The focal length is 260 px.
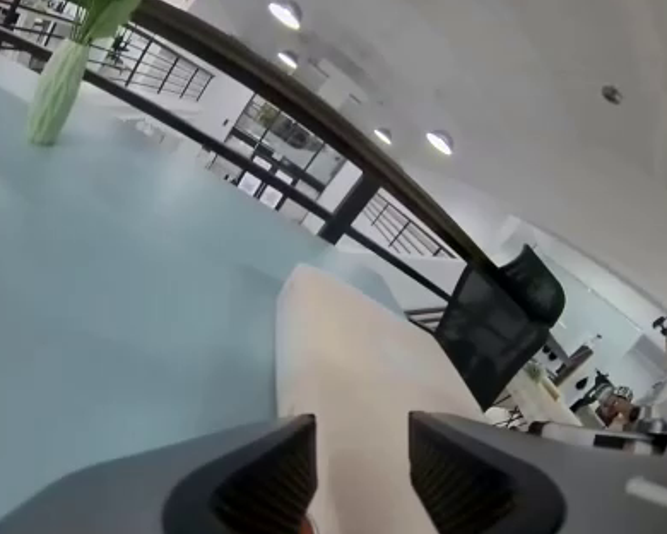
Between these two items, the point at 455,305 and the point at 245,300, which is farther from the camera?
the point at 455,305

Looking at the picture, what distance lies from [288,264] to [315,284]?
151 millimetres

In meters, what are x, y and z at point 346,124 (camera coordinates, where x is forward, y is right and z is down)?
(0.595, 0.025, -0.350)

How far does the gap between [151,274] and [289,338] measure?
13.3 centimetres

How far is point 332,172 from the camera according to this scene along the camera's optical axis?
6.59 m

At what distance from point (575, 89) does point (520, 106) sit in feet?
3.17

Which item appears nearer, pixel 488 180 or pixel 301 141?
pixel 488 180

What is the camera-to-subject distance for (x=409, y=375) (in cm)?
22.5

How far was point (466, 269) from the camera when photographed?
764 mm

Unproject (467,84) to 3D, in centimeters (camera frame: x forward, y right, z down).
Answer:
(326.6, 197.8, -290.1)

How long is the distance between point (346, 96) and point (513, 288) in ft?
19.14

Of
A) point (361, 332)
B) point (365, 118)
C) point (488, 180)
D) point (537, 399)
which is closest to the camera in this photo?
point (361, 332)

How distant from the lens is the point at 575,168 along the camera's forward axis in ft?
8.33

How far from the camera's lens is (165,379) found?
0.14 metres

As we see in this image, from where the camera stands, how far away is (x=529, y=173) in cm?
316.0

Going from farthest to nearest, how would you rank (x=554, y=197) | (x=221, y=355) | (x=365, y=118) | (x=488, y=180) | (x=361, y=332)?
(x=365, y=118) → (x=488, y=180) → (x=554, y=197) → (x=361, y=332) → (x=221, y=355)

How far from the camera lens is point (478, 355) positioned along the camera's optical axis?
0.79 metres

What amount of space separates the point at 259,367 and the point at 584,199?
3.93 m

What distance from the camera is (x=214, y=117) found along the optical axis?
210.49 inches

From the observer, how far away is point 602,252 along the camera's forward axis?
76.74 inches

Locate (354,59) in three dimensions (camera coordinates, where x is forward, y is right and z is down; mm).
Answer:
(4515, 313, -4228)

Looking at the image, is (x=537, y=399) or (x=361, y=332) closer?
(x=361, y=332)

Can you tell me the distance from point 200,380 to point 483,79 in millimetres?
4550
